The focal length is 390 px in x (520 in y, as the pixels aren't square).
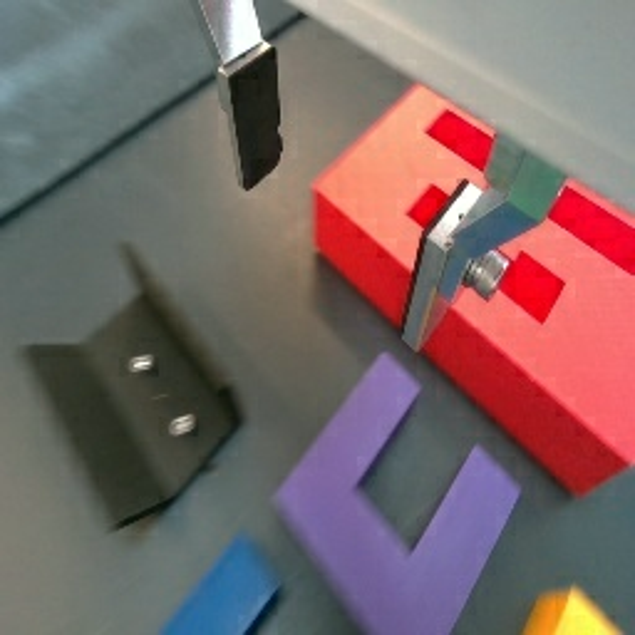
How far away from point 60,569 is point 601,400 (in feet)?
1.054

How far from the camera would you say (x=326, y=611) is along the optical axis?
0.219 metres

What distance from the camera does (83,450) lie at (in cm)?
22.3

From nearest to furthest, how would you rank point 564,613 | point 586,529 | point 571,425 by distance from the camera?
point 564,613 → point 571,425 → point 586,529

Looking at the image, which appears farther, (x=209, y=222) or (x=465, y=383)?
(x=209, y=222)

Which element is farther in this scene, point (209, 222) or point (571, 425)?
point (209, 222)

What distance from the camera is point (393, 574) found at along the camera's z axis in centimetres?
20.0

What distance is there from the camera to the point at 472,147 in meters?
0.328

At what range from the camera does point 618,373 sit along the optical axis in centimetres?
22.1

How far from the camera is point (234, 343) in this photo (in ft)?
0.963

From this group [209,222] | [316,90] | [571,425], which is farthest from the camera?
[316,90]

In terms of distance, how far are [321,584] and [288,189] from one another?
25.0 centimetres

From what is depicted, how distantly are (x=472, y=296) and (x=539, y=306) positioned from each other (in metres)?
0.066

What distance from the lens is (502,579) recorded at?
0.225 meters

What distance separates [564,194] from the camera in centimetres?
29.2

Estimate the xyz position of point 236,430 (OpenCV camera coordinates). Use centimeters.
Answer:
(-5.0, 5.8, 26.4)

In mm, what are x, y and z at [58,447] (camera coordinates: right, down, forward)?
(-171, 67, 260)

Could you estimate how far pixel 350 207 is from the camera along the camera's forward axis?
0.279 metres

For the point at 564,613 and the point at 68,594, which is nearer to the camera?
the point at 564,613

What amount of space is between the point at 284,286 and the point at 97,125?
0.234 m

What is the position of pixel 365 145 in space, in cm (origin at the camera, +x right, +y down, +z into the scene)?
(4.4, -10.3, 30.8)

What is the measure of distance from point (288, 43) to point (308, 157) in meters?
0.163

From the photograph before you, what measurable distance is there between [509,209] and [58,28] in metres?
0.435
